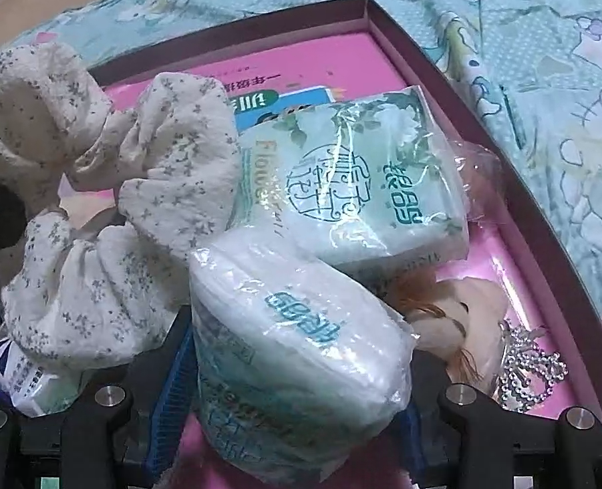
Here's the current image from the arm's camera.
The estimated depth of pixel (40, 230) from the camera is 106 millimeters.
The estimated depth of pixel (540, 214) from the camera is 136 millimeters.
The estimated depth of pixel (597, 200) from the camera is 162 millimeters.
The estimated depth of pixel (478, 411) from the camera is 72 millimeters.
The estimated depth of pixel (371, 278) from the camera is 106 millimeters.
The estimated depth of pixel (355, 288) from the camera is 88 millimeters.
